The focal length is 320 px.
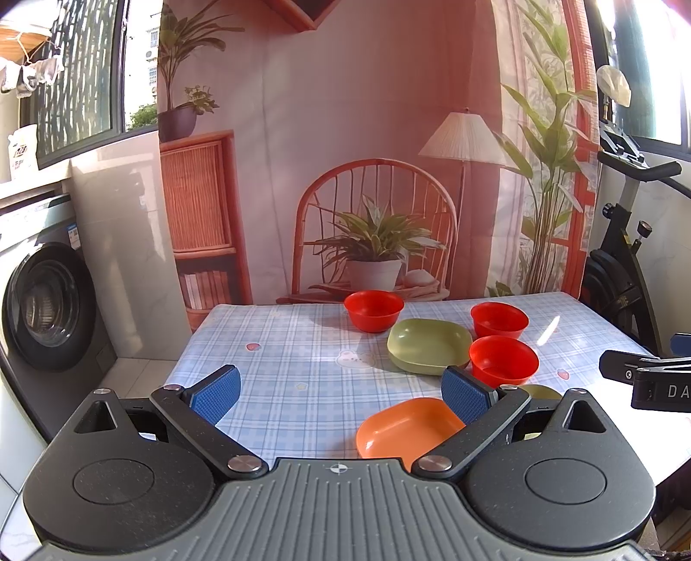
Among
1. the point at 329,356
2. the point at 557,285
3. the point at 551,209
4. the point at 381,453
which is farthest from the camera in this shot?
the point at 557,285

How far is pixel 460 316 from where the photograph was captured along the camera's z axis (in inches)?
26.11

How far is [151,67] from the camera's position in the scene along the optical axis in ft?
3.12

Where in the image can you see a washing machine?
[48,302]

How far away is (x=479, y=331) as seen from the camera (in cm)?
55.0

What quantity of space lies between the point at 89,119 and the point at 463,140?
1577 millimetres

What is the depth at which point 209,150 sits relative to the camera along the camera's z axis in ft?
2.18

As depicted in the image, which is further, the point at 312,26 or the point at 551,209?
the point at 551,209

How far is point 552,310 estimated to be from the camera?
2.156 ft

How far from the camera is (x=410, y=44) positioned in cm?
57.7

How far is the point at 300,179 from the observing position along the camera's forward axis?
715mm

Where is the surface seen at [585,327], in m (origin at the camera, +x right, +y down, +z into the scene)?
(0.562, 0.082, 0.575)

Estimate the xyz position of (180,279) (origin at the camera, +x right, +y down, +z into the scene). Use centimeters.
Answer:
(-42.8, -3.2, 80.2)

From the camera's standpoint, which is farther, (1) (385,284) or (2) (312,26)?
(1) (385,284)

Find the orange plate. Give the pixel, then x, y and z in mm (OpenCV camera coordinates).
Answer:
(406, 427), at (88, 177, 388)

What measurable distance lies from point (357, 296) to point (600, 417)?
600 mm

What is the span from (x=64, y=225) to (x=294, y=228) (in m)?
1.04

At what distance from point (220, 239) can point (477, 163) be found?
669 mm

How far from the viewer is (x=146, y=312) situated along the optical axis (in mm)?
1252
